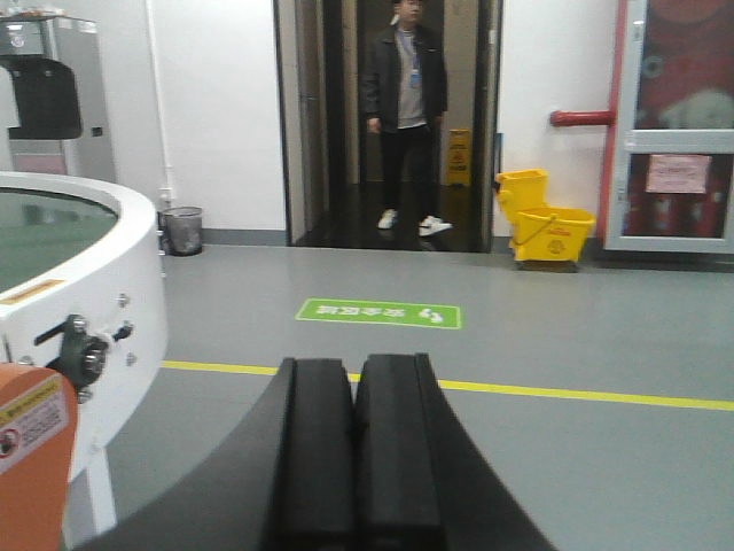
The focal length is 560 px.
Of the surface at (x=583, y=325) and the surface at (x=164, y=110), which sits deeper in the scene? The surface at (x=164, y=110)
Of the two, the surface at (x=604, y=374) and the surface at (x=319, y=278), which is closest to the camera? The surface at (x=604, y=374)
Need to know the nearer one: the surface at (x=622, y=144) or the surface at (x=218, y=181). The surface at (x=622, y=144)
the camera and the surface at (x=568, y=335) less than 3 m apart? Yes
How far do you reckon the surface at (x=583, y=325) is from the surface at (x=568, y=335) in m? ~0.15 m
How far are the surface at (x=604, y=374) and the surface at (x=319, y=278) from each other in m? ~1.57 m
